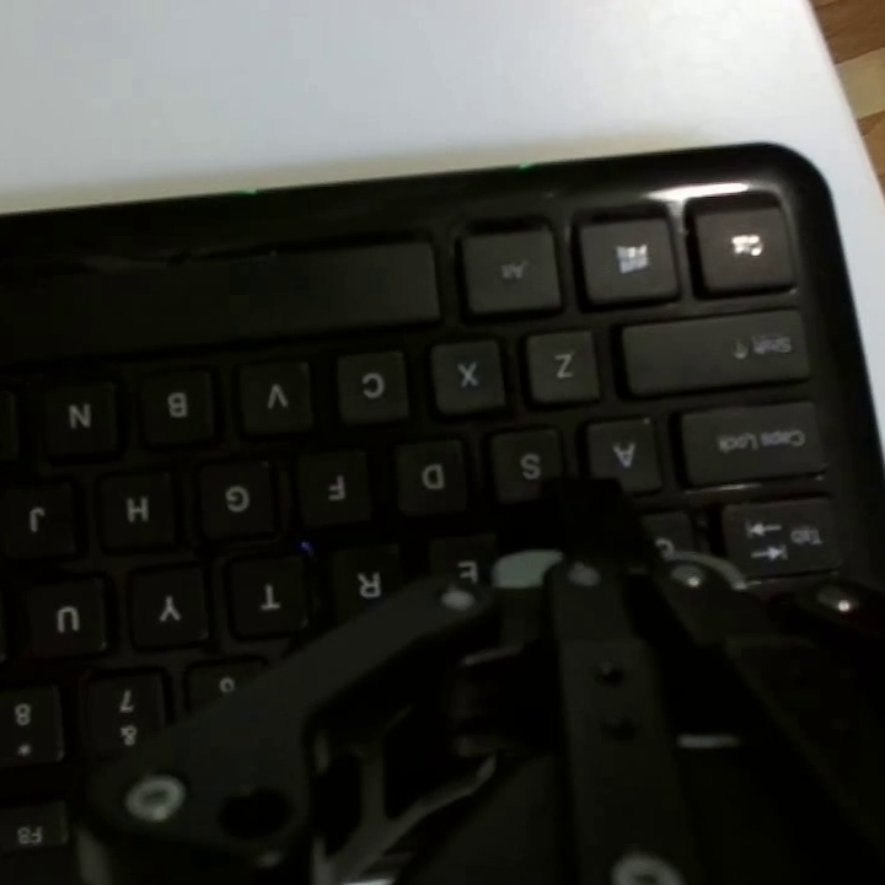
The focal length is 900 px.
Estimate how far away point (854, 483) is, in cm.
17.9
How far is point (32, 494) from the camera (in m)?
0.173
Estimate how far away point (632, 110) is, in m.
0.200
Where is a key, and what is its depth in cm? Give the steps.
Position in the image: (622, 454)
Opposite edges: (589, 461), (658, 453)
Apparent size = sqrt((658 - 589)^2 + (461 - 453)^2) = 69 px
Real size ≈ 1.4 cm
Distance from the camera = focal length * real size / apparent size = 900 * 1.4 / 69 = 18.3 cm
